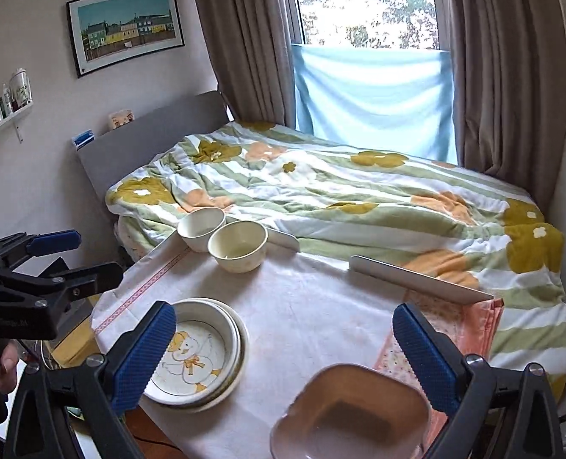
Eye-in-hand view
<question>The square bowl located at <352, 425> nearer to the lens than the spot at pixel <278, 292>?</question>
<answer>Yes.</answer>
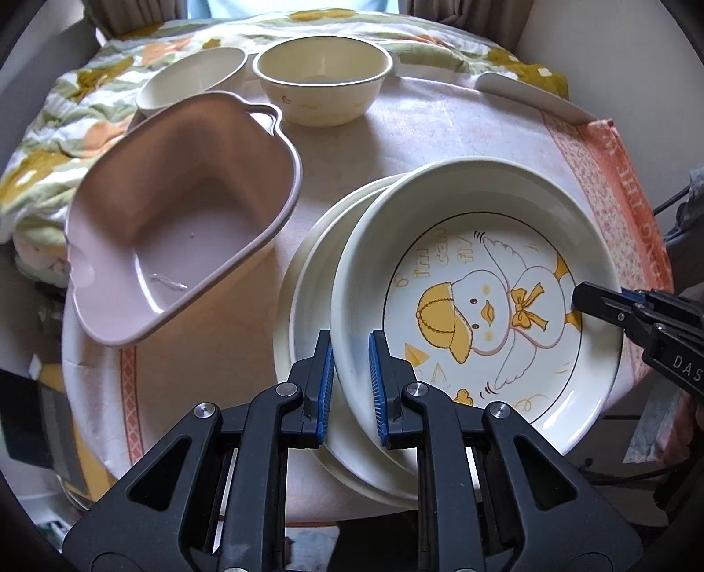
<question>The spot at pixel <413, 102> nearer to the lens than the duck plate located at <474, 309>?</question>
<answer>No.</answer>
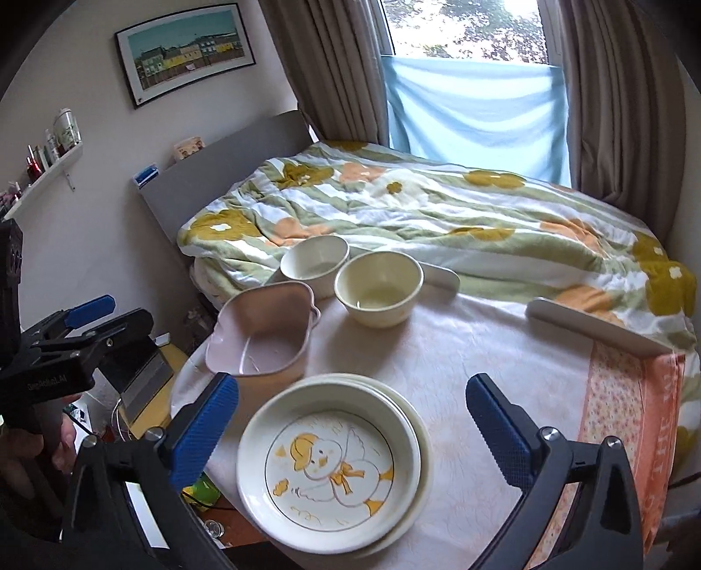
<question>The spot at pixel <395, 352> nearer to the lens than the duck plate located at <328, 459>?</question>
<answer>No.</answer>
